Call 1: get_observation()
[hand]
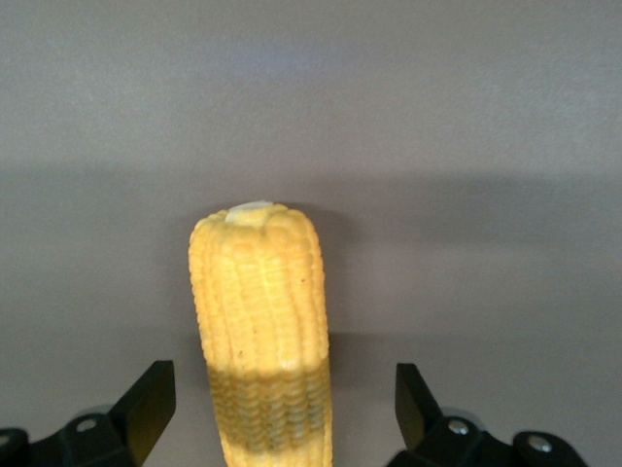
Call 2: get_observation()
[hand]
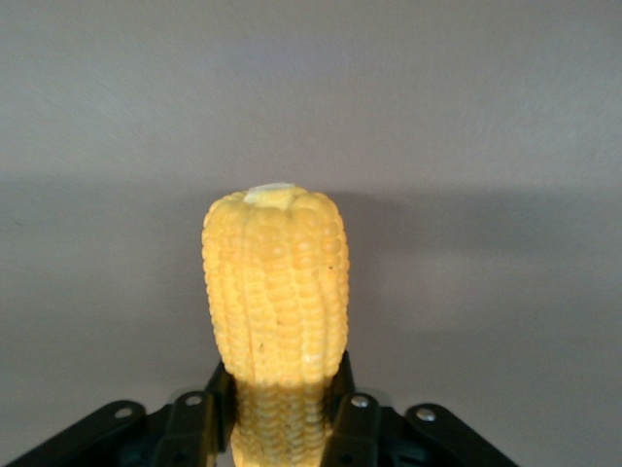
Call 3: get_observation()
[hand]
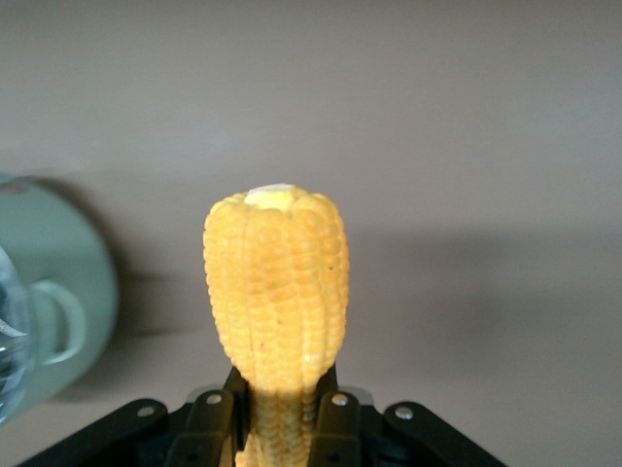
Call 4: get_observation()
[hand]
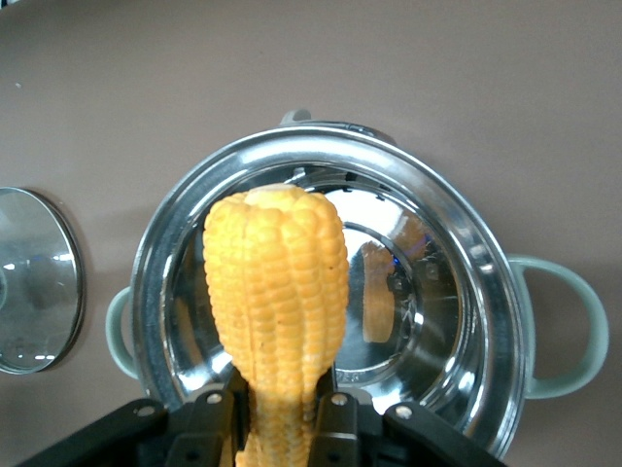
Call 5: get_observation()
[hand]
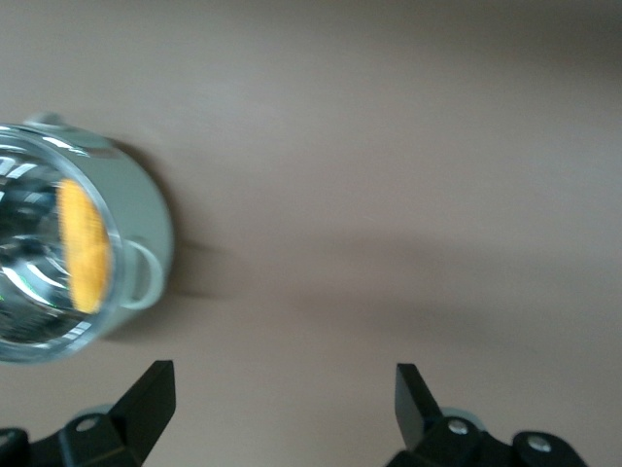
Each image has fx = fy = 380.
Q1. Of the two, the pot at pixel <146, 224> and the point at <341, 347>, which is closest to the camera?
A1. The pot at pixel <146, 224>.

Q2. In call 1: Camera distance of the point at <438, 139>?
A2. Around 15.5 cm.

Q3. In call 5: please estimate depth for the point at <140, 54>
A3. Around 45.7 cm.

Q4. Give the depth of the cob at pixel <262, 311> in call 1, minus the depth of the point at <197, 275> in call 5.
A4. -37.5 cm.

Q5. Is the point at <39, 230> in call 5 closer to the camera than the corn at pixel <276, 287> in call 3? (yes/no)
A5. No.

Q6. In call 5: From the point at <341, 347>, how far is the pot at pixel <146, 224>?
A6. Around 29.0 cm.

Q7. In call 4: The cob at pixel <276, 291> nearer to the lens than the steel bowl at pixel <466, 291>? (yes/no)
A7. Yes.

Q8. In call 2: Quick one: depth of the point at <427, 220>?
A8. Around 18.0 cm.

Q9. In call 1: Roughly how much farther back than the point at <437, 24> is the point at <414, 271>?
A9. Around 2.3 cm.

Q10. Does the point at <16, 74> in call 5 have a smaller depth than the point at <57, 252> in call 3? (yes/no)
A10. No.

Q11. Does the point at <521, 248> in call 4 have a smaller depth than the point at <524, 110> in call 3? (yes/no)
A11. Yes.

